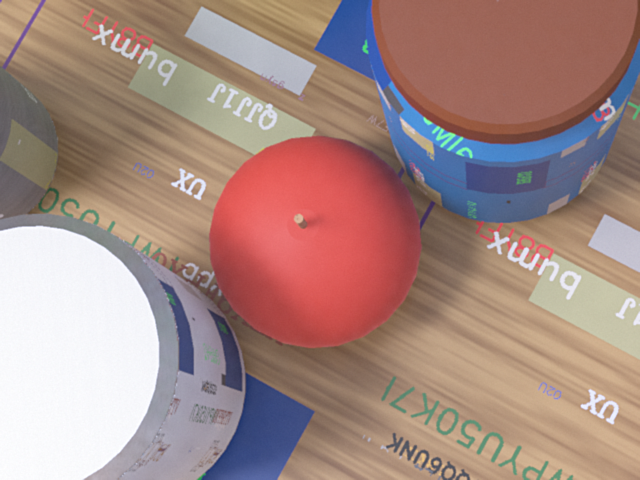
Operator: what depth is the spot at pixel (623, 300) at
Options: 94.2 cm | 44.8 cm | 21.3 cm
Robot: 44.8 cm
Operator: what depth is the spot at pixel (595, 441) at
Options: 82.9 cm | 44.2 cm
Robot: 44.2 cm
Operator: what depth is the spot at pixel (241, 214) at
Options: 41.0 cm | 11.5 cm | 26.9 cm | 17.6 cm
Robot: 41.0 cm
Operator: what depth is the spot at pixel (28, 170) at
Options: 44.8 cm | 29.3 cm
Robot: 44.8 cm
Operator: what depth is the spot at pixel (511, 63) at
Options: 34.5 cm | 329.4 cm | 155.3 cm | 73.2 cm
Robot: 34.5 cm
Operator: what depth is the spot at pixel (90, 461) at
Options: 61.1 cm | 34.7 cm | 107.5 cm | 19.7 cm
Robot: 34.7 cm
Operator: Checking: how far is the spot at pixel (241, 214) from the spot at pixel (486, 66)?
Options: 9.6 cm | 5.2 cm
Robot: 9.6 cm
